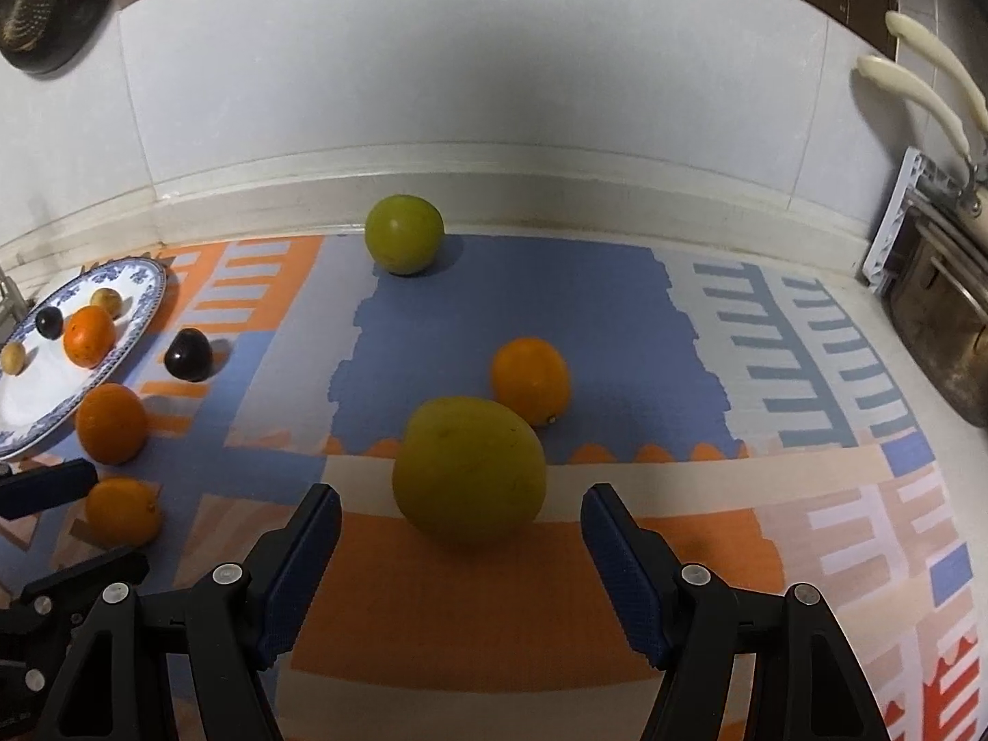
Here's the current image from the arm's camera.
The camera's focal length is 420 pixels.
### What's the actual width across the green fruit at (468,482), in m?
I'd put it at 0.046 meters.

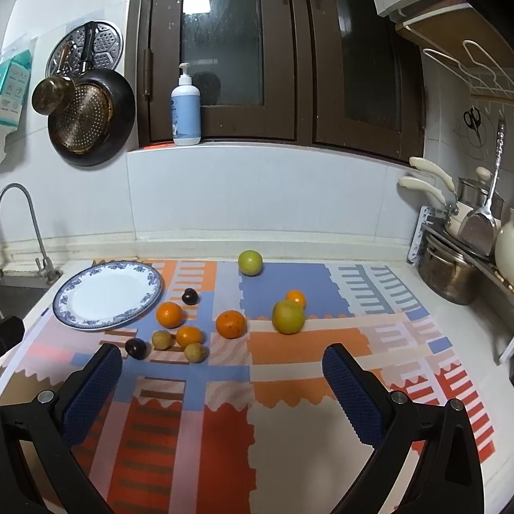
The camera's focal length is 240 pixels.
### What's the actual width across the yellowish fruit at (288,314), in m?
I'd put it at 0.048 meters.

